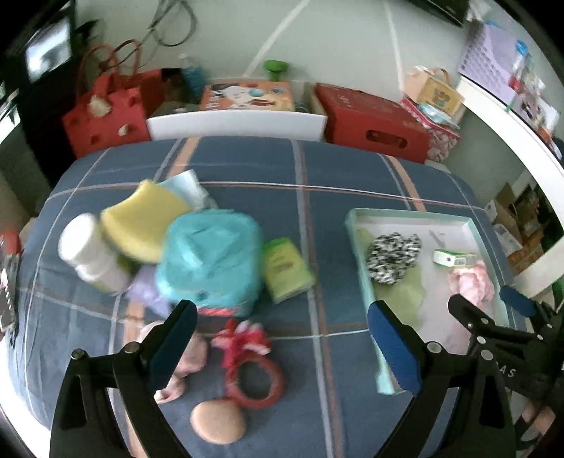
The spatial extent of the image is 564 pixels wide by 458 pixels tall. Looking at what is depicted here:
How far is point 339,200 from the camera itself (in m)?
0.32

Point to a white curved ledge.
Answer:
(510, 126)

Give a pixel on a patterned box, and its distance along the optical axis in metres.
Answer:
(247,94), 0.457 metres

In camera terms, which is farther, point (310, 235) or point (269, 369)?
point (310, 235)

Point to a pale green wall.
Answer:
[335,46]

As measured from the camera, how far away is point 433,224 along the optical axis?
0.31m

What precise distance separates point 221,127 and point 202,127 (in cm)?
4.4

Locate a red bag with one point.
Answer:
(106, 119)

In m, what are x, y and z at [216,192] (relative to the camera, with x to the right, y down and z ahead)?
(-0.094, -0.073, 0.302)

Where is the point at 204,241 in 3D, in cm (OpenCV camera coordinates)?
(-6.0, 0.0, 16.3)

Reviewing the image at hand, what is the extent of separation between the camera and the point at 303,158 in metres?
0.37

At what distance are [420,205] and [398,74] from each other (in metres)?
0.59

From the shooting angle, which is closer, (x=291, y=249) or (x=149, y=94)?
(x=291, y=249)

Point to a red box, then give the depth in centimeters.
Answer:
(373, 122), 47.0 centimeters

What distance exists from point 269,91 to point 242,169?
30.9 centimetres

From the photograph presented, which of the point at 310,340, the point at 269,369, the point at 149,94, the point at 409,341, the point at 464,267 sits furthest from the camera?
the point at 149,94

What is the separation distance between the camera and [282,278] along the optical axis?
222mm

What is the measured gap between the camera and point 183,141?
37.3 centimetres

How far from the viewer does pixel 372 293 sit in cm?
21.2

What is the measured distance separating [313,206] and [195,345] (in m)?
0.24

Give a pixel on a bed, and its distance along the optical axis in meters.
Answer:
(353,169), 0.373 meters

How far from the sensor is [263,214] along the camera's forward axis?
0.953 ft

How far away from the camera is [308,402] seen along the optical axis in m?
0.17
